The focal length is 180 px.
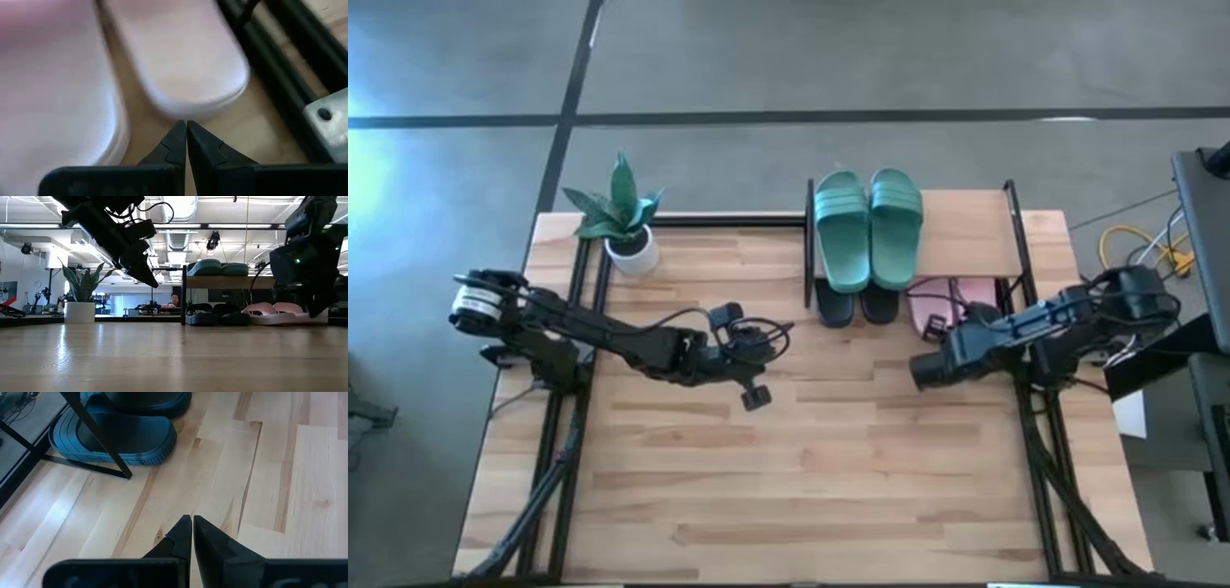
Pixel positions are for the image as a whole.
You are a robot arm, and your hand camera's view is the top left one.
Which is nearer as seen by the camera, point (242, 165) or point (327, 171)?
point (327, 171)

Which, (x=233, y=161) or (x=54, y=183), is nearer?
(x=54, y=183)

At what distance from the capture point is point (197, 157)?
0.08 m

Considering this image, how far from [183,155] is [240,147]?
11.2 centimetres

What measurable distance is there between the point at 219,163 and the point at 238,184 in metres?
0.01

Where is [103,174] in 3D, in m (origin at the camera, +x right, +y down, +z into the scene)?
(-0.013, 0.015, 0.034)

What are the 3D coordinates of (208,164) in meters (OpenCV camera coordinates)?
(0.013, 0.025, 0.066)

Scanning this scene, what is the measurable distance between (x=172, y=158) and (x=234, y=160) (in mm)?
21

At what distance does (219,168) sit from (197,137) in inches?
1.01

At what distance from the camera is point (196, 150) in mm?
81

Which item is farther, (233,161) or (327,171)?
(233,161)

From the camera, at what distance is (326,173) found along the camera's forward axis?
0.04 m

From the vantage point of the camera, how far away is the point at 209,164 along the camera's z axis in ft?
0.21

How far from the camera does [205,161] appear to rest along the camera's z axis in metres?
0.07

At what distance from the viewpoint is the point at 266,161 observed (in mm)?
155

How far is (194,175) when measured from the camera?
3.47 inches

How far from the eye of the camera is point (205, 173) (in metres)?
0.07

